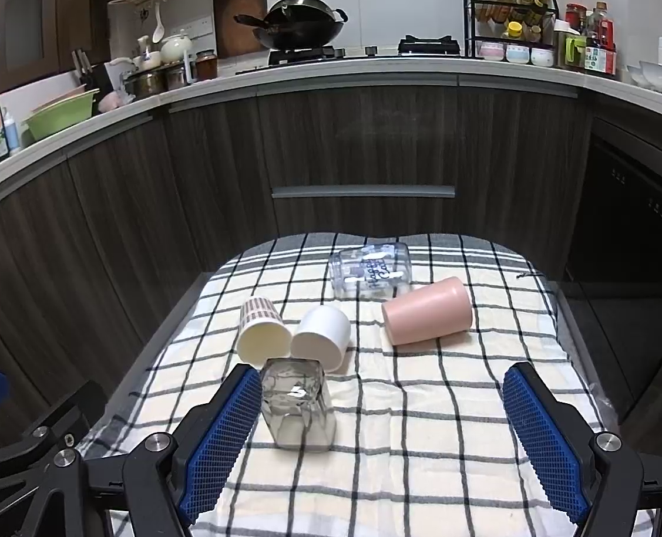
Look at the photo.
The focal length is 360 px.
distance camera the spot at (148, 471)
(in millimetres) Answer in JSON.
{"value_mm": 68}

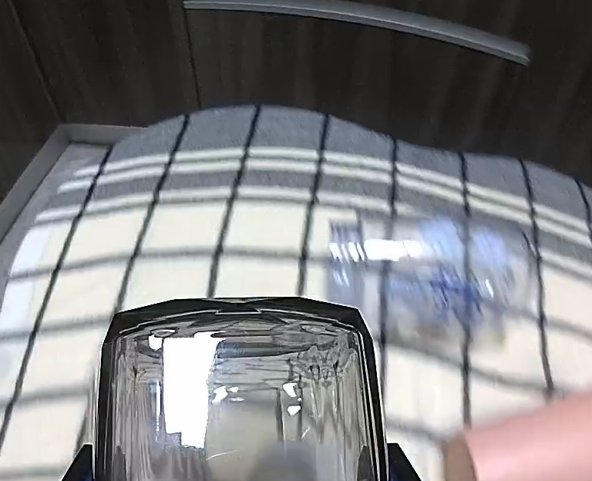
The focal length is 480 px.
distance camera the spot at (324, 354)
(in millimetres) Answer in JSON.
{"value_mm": 99}

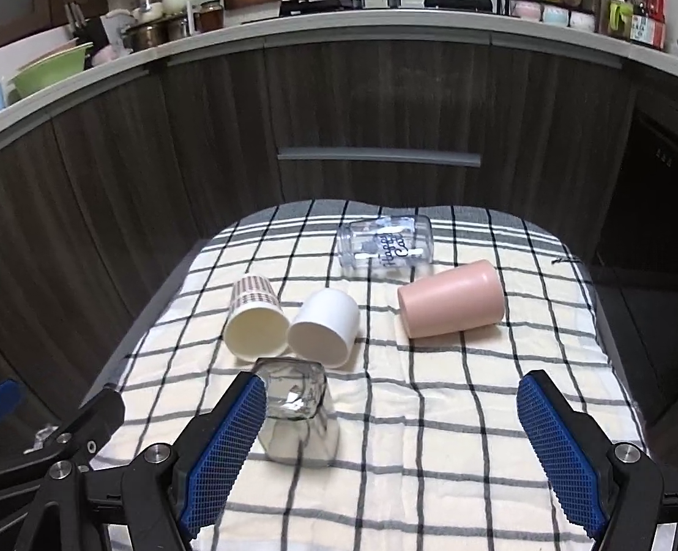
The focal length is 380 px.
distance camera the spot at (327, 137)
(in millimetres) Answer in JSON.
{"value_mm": 1009}

